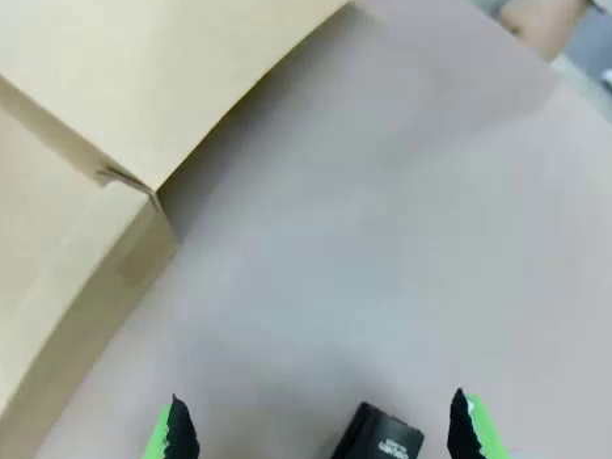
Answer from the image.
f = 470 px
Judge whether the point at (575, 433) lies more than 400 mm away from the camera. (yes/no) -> no
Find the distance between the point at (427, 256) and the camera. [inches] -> The point at (427, 256) has a depth from the camera of 10.7 in.
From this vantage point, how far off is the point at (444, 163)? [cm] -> The estimated depth of the point at (444, 163) from the camera is 28.8 cm.
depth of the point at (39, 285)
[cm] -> The range from the camera to the point at (39, 285) is 15.5 cm.
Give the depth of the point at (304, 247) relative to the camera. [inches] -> The point at (304, 247) is at a depth of 10.4 in.
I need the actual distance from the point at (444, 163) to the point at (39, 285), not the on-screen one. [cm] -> A straight line from the point at (444, 163) to the point at (39, 285) would be 23.4 cm long.
